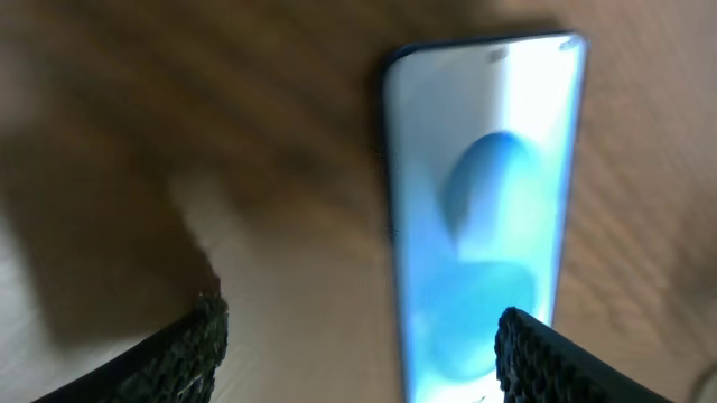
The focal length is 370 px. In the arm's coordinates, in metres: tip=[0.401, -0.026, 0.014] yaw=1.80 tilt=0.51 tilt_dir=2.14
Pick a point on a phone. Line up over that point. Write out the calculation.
Phone: at (482, 95)
Where the gripper would land: (326, 291)
Error right in the picture ≈ 0.047 m
Error up in the picture ≈ 0.060 m
Picture right, in the arm's axes = (cos(yaw), sin(yaw)) = (cos(1.80), sin(1.80)) = (-0.227, 0.974)
Picture up, in the arm's axes = (-sin(yaw), cos(yaw)) = (-0.974, -0.227)
Move = error right × picture right + error up × picture up = 0.047 × (-0.227, 0.974) + 0.060 × (-0.974, -0.227) = (-0.069, 0.032) m
Goal = tip + move = (0.401, -0.026) + (-0.069, 0.032) = (0.332, 0.006) m
Distance to move = √((-0.069)² + 0.032²) = 0.076 m
Already lined up (within 0.02 m)? 0.076 ≥ 0.02, so no
